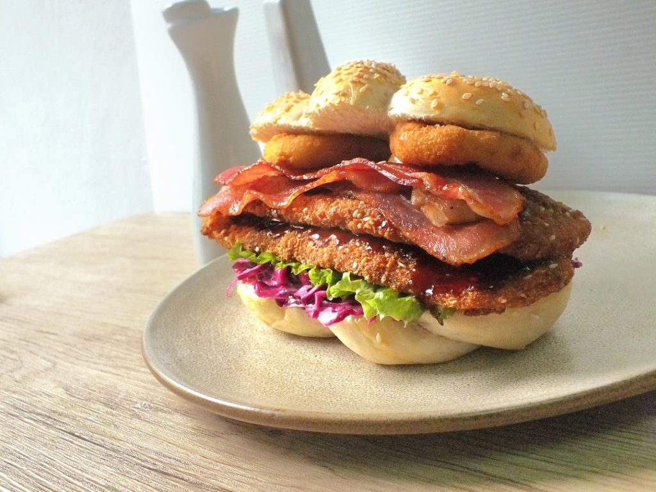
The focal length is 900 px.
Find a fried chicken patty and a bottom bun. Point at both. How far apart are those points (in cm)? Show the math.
Fried chicken patty: pixel (363, 218), depth ≈ 37.7 cm
Bottom bun: pixel (418, 332), depth ≈ 36.9 cm
Offset across the image ≈ 5.2 cm
Depth offset = 37.7 - 36.9 = 0.8 cm
Total distance = sqrt(offset across the image^2 + depth offset^2) = sqrt(5.2^2 + 0.8^2) = 5.3 cm
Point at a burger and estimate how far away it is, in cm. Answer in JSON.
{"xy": [399, 215], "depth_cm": 36.7}
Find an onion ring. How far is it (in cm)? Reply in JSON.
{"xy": [468, 150], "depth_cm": 35.0}
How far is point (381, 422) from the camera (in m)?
0.317
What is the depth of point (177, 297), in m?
0.467
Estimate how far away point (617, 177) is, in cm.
54.9
